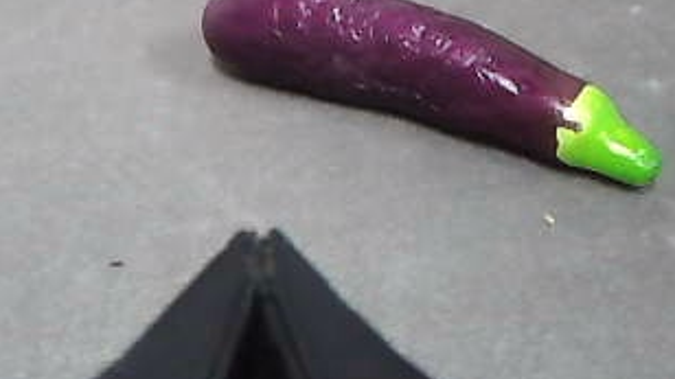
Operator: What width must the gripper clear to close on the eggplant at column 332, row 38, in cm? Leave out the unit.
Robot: 3.8
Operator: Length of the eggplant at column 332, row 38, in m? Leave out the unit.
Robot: 0.156
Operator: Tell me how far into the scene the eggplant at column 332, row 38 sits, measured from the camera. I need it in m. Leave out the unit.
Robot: 0.349
